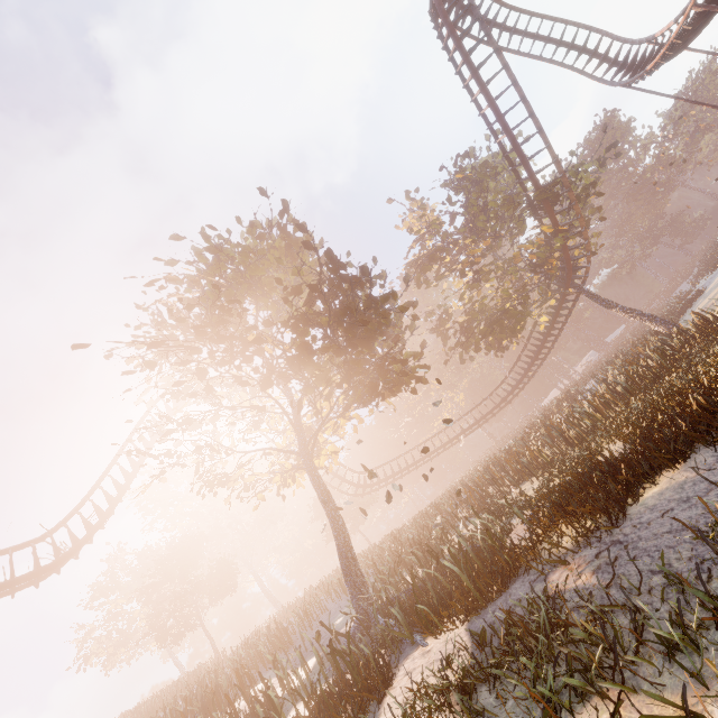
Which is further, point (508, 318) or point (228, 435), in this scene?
point (508, 318)

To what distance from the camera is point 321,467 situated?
1620 centimetres

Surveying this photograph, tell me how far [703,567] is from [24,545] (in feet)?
76.3

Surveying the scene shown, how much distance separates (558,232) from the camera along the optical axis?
2172 cm

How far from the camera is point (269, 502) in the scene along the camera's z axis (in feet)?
163

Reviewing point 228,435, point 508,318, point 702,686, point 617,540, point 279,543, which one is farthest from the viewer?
point 279,543

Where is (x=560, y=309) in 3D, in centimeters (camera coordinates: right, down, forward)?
(1521, -377, 2711)

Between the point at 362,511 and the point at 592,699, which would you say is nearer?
the point at 592,699

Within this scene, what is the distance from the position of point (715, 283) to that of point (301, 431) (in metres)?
35.3

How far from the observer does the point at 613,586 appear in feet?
13.1

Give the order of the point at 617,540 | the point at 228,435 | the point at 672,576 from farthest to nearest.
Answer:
the point at 228,435
the point at 617,540
the point at 672,576

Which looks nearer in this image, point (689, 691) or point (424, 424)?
point (689, 691)

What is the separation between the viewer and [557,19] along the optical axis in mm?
24484

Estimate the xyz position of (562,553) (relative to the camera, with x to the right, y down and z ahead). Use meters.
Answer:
(3.17, 3.03, 5.60)

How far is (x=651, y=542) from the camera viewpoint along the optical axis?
13.8ft

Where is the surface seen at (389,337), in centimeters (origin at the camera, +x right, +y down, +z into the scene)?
(101, -71, 1171)

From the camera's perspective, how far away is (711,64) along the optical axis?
60969 mm

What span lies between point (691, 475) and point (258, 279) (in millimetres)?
13199

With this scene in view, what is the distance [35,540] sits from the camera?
16484 millimetres

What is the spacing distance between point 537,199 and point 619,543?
2068 cm

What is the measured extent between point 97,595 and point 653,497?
186 ft

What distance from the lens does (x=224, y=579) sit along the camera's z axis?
115 ft

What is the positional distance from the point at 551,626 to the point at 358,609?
7.39m
